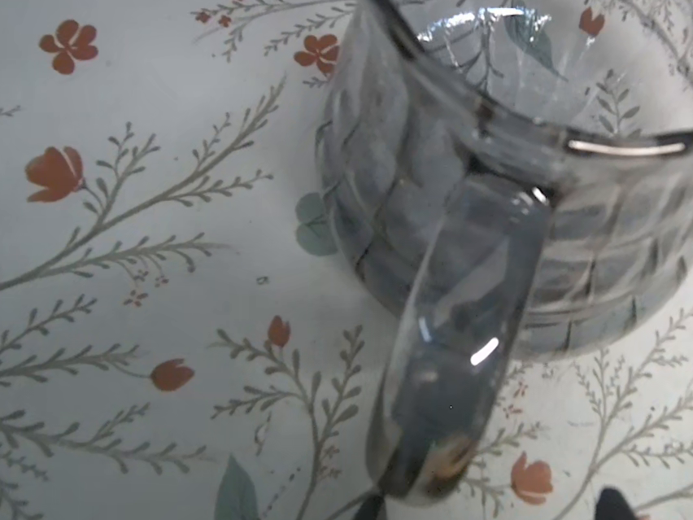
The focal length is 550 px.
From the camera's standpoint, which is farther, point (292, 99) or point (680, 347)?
point (292, 99)

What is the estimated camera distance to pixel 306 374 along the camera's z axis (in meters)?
0.157

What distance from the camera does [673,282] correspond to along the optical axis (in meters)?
0.141

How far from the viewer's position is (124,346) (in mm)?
166

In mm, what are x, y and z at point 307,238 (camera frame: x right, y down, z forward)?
(-9, -6, 166)

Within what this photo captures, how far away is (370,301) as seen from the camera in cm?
15.9

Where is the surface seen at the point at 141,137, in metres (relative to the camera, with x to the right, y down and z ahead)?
(-0.057, -0.035, 0.181)

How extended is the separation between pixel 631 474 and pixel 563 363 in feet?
0.106

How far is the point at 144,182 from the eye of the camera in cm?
17.7

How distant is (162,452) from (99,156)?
8.1 centimetres

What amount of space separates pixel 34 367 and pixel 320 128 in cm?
9.3

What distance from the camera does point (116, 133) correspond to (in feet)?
0.596

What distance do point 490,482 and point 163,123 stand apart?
13.5 centimetres

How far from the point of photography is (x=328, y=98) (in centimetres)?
17.5

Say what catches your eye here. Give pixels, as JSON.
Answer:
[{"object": "grey glass pitcher", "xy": [564, 59]}]

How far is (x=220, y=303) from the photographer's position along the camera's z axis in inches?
6.50

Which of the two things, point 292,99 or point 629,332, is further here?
point 292,99

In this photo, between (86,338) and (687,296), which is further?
(86,338)
